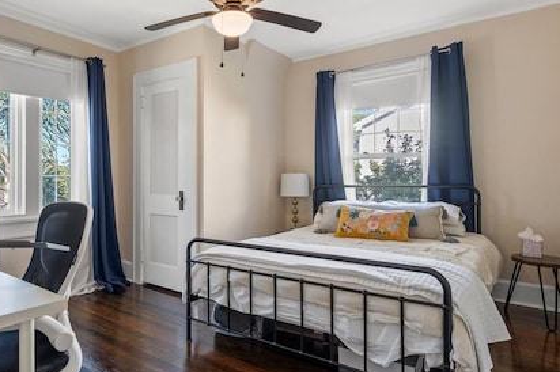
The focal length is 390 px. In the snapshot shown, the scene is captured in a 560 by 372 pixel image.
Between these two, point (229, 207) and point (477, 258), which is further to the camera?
point (229, 207)

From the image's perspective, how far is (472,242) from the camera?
3343 millimetres

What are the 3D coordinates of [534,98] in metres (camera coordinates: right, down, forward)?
(2.14, -0.75, 3.71)

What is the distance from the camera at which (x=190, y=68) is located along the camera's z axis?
12.0ft

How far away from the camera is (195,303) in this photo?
271 centimetres

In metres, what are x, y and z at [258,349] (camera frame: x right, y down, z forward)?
(-0.15, 1.07, 2.54)

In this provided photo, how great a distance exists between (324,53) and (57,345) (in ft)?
13.9

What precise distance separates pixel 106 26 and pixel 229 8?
1.73 metres

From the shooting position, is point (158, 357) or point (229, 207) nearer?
point (158, 357)

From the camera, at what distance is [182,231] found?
3699 mm

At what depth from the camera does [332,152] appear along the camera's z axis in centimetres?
448

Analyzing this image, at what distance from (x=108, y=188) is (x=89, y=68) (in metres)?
1.22

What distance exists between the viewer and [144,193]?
3.98 metres

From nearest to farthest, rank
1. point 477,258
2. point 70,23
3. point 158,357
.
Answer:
point 158,357
point 477,258
point 70,23

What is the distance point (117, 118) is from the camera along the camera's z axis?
4115mm

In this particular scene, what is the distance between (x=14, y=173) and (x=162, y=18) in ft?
6.38

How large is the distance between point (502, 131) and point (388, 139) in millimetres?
992

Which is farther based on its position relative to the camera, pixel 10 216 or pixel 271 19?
pixel 10 216

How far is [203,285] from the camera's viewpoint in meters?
2.60

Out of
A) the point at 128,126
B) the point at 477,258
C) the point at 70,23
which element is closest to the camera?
the point at 477,258

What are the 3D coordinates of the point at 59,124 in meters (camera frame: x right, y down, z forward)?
(-2.16, -0.61, 3.52)

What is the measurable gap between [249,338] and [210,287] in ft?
1.36

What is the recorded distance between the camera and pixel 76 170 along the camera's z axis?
11.8 feet
